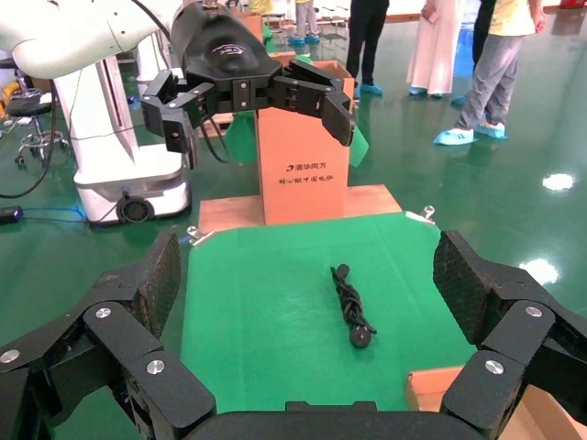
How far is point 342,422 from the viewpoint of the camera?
0.07 metres

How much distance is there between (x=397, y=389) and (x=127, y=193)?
174.9 centimetres

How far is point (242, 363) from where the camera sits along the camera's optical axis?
652mm

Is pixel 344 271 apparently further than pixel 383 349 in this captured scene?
Yes

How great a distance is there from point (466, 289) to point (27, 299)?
1.93 meters

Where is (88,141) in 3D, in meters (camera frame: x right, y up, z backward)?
(-0.979, 0.374, -1.880)

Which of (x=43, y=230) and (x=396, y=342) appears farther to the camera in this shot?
(x=43, y=230)

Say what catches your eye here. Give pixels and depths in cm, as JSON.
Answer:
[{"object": "tall carton", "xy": [304, 169], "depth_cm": 179.4}]

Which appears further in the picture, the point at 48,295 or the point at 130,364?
the point at 48,295

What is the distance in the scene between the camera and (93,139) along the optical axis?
1.88 m

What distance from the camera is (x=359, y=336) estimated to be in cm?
67.4

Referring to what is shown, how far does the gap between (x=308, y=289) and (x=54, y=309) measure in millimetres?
1289

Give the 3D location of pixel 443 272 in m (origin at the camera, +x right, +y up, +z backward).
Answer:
(0.053, -0.019, -0.143)

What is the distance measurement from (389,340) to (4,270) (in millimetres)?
1843

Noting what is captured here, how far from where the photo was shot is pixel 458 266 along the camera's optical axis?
0.429 feet

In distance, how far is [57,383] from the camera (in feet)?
0.29

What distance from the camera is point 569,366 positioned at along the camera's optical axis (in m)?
0.09

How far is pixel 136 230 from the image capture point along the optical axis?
203.2 cm
